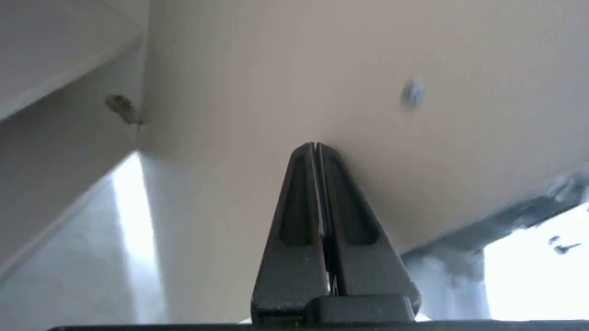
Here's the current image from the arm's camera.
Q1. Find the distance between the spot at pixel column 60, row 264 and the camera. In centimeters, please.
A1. 55.5 centimeters

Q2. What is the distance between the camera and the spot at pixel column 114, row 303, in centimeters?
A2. 56.9 centimeters

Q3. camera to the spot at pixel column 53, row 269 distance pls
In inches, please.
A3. 21.5 inches

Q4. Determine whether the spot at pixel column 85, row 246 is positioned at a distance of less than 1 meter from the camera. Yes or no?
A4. yes

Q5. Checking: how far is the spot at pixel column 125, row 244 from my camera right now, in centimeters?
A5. 62.4 centimeters

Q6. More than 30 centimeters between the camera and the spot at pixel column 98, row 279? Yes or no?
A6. yes

